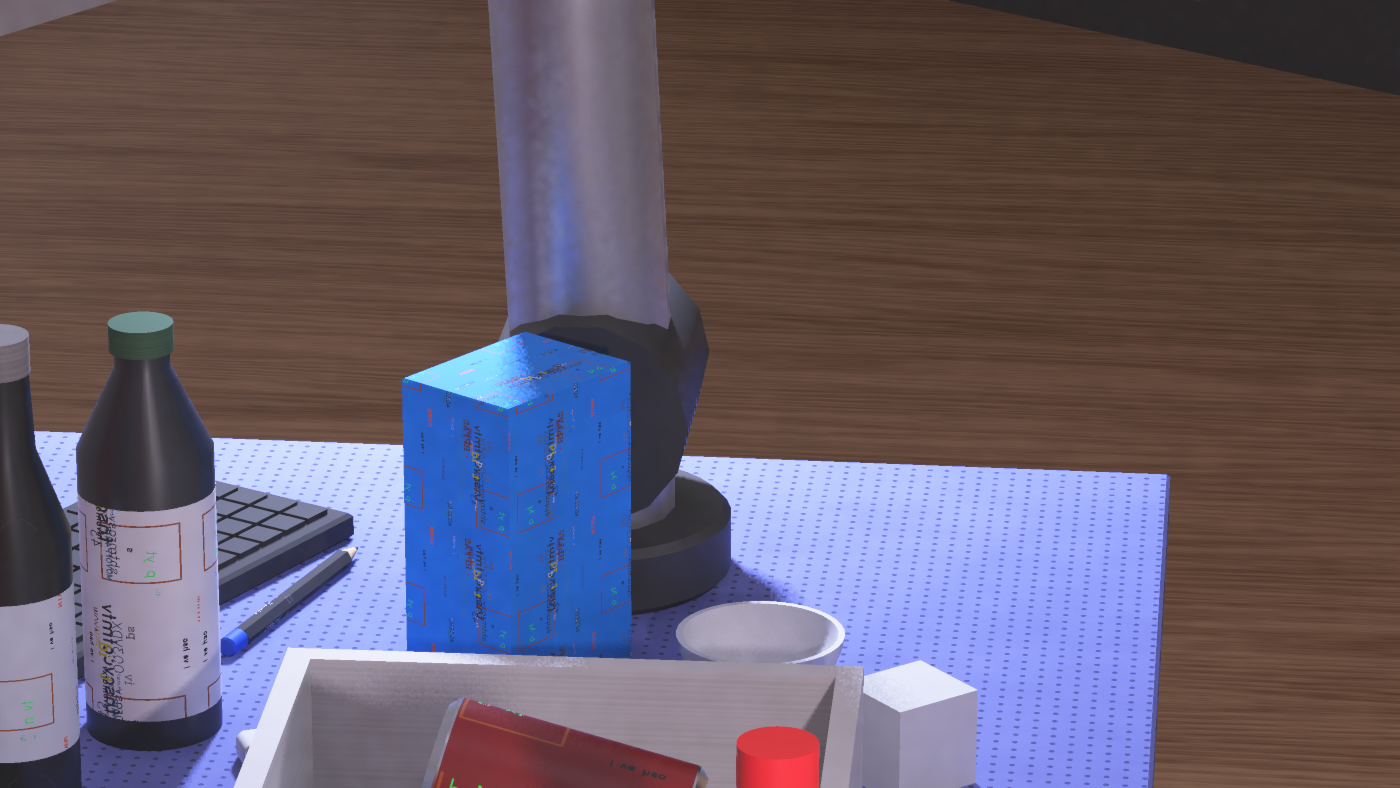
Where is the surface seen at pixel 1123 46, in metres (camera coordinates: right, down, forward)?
(0.491, -0.403, 6.253)

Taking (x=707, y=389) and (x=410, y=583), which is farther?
(x=707, y=389)

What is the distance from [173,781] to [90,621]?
0.284ft

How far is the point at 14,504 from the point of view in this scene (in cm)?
236.4

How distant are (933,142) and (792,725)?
11.559 feet

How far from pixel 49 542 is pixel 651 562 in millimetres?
384

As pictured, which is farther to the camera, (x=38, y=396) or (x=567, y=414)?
(x=38, y=396)

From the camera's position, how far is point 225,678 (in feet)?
8.492

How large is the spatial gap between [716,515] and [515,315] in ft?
0.477

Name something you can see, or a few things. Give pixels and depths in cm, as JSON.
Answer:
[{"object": "pencil", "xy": [286, 602], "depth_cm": 265.8}, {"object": "bowl", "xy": [761, 634], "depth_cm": 260.1}]

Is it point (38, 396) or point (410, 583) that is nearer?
point (410, 583)

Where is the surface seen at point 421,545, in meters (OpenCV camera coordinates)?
(-0.132, 0.072, 2.560)

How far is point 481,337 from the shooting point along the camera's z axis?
17.385 feet

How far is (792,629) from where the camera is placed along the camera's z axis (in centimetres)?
259.8

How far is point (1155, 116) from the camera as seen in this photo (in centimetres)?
599.5

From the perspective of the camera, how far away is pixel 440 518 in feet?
8.355

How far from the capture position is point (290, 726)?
2.364 metres

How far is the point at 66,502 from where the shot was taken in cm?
280.7
